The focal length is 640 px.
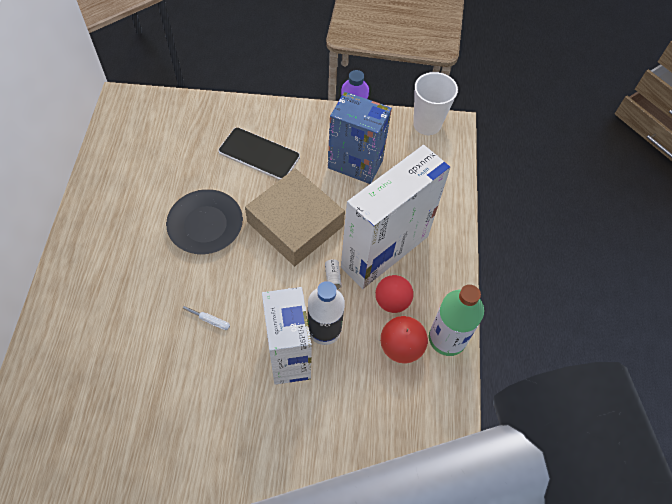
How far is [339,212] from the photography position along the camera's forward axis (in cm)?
119.0

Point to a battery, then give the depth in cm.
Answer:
(333, 272), 116.3 cm

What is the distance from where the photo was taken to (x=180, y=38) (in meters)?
2.768

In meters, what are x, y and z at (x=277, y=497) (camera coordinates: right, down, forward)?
(-0.030, 0.124, 0.322)

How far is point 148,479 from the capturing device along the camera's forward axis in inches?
39.31

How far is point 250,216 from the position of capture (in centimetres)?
120.1

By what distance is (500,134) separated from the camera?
8.406 ft

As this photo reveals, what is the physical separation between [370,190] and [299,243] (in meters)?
0.201

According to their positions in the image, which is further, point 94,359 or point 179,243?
point 179,243

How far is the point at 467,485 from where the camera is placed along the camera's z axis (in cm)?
29.5

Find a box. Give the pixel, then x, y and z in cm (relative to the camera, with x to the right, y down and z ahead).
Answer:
(288,335), at (-7.1, 12.4, 95.2)

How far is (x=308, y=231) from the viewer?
1168 millimetres

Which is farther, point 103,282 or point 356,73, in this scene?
point 356,73

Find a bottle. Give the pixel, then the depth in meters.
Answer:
(456, 320), 1.008 meters

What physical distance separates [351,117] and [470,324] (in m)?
0.430

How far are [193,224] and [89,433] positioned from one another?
423mm

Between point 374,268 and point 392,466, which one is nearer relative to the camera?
point 392,466

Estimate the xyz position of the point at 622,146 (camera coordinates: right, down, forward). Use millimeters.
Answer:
(1104, -408, 2553)

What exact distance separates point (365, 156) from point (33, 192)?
61.5cm

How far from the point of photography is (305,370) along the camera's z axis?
104.4 centimetres
